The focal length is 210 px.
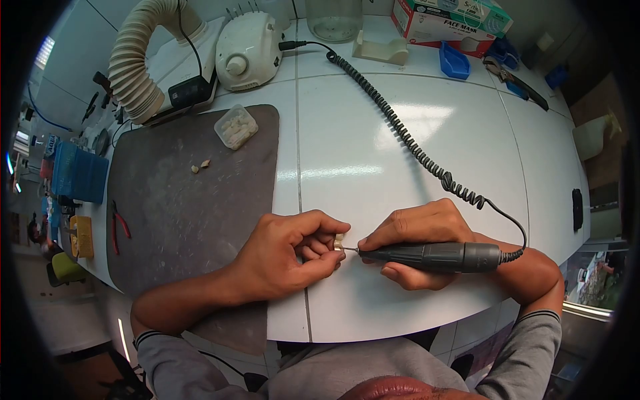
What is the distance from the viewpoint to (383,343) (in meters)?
0.301

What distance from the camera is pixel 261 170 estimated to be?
269mm

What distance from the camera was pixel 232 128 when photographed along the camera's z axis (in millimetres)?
273

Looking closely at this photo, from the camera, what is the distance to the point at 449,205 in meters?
0.174

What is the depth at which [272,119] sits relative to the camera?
0.906 ft

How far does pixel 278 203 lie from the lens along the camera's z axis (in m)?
0.261

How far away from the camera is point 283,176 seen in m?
0.267

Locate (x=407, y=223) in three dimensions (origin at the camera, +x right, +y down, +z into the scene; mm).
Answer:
(76, 26, 170)

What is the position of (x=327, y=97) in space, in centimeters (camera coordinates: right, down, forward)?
(0.8, -14.1, 28.0)

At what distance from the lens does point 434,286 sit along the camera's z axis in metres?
0.162

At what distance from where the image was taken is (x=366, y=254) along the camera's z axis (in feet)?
0.660

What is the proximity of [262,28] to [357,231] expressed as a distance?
329 mm

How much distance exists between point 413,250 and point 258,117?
0.266m

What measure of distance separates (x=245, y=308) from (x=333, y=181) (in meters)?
0.216

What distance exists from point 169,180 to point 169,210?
2.10 inches

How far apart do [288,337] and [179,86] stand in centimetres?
42.3

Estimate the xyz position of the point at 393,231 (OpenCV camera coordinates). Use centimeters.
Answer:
(6.4, 3.4, 17.5)
